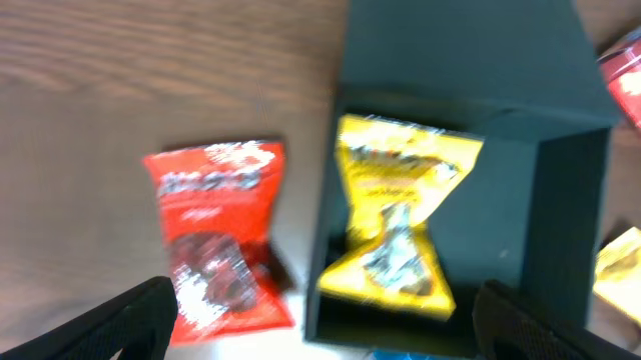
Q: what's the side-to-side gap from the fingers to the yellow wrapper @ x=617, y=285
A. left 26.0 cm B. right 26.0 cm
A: B. right 26.0 cm
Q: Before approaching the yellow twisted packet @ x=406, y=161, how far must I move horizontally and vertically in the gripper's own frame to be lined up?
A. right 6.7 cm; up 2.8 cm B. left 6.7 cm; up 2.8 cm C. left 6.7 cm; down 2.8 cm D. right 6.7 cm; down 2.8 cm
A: D. right 6.7 cm; down 2.8 cm
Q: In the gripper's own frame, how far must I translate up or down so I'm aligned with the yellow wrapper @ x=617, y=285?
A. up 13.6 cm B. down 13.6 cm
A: B. down 13.6 cm
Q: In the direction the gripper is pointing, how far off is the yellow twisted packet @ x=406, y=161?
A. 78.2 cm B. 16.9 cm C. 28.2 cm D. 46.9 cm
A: B. 16.9 cm
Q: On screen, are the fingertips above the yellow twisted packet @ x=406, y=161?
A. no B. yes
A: A. no
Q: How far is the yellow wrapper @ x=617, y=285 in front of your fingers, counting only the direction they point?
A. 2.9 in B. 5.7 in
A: B. 5.7 in
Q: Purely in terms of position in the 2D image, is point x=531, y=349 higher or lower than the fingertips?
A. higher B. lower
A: B. lower
